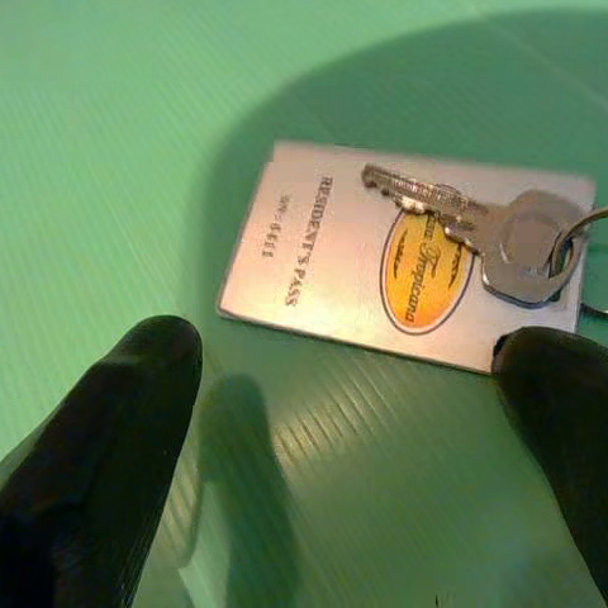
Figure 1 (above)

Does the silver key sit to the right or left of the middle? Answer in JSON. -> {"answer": "right"}
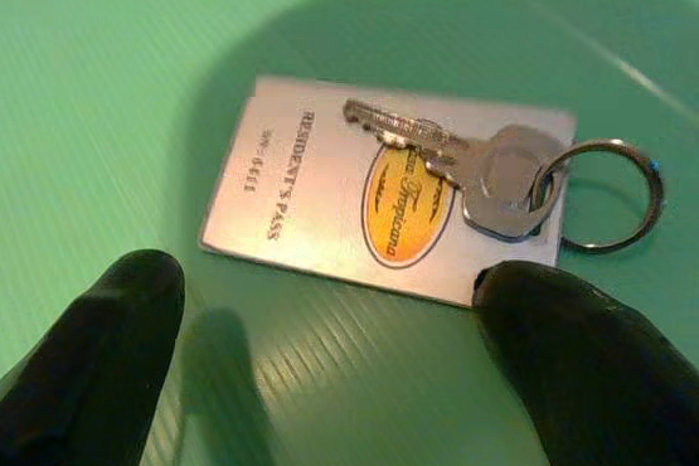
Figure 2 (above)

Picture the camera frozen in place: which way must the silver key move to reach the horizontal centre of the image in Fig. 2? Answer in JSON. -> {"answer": "left"}
